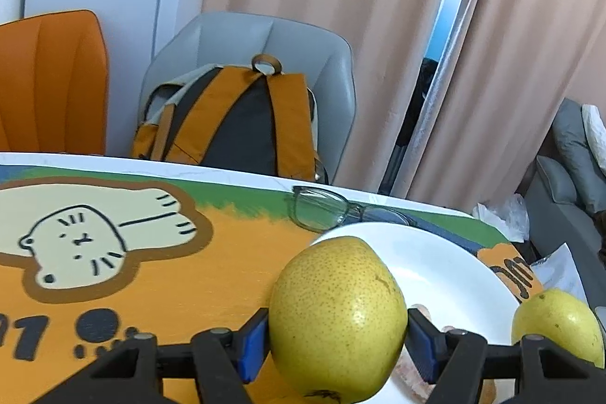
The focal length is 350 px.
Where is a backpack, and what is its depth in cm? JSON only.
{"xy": [227, 117], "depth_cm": 58.2}
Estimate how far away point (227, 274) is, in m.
0.279
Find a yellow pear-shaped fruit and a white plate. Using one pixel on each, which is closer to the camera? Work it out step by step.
Yellow pear-shaped fruit: at (336, 310), depth ≈ 11.7 cm
White plate: at (438, 276), depth ≈ 31.7 cm
Compare the depths: 11.7 < 31.7
Closer to the camera: yellow pear-shaped fruit
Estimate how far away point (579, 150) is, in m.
1.594
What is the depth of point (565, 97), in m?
1.623
